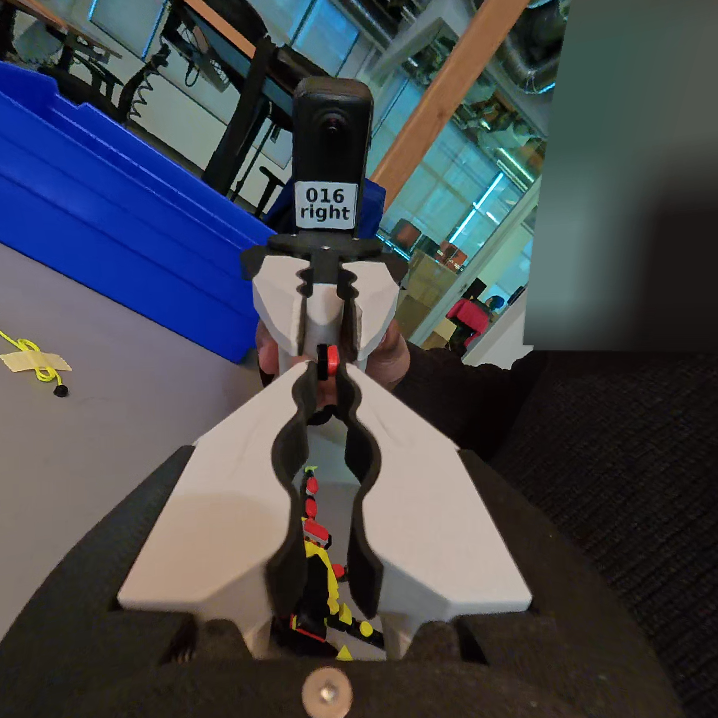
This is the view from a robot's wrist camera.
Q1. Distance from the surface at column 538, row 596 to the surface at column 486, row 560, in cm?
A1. 0.9

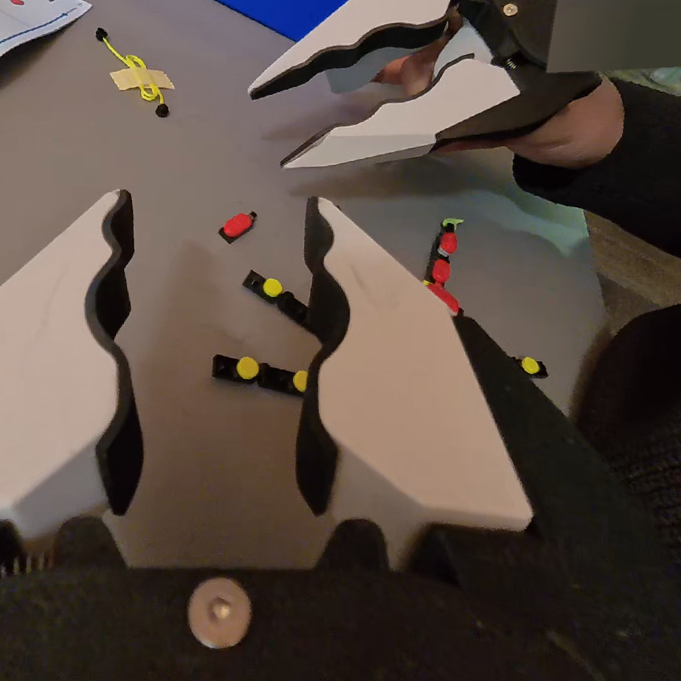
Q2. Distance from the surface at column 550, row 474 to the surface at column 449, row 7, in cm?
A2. 23.2

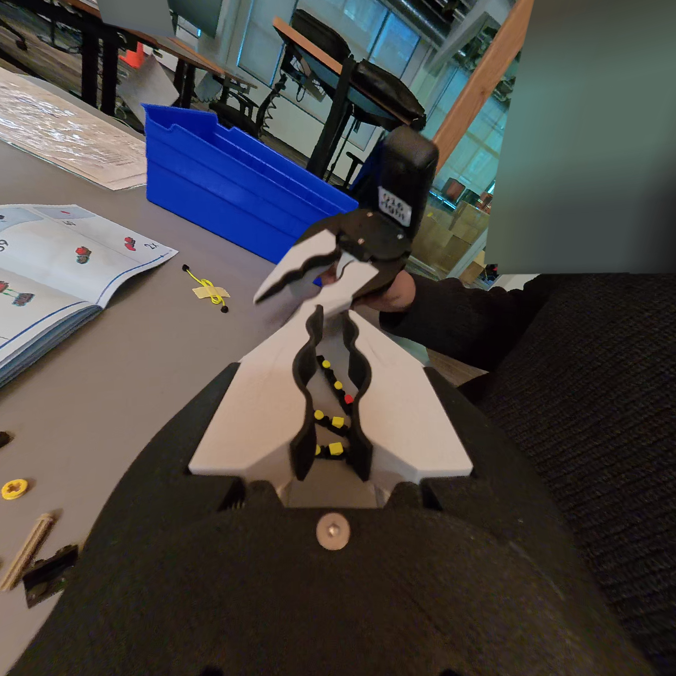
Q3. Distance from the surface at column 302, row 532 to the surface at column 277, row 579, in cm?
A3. 0.7

